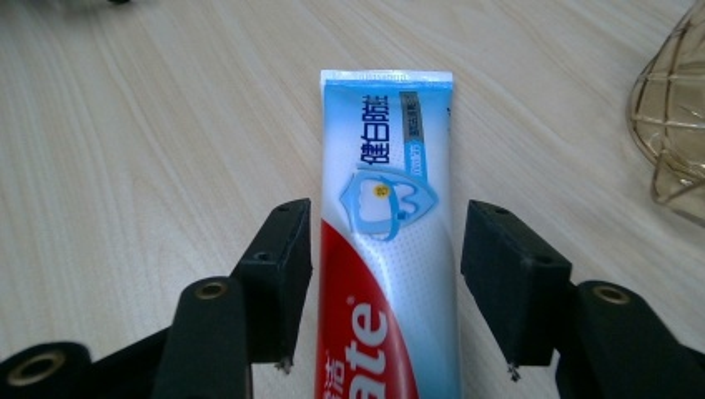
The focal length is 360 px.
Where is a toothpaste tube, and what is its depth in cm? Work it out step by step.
Pixel: (386, 167)
Edges: (321, 234), (448, 234)
Size in the image = 448 − 321 = 127 px
Physical size ≈ 4.1 cm
Distance = focal length × physical size / size in the image = 360 × 4.1 / 127 = 11.6 cm
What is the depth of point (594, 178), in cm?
14.0
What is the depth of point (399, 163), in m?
0.13
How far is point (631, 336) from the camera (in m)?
0.05
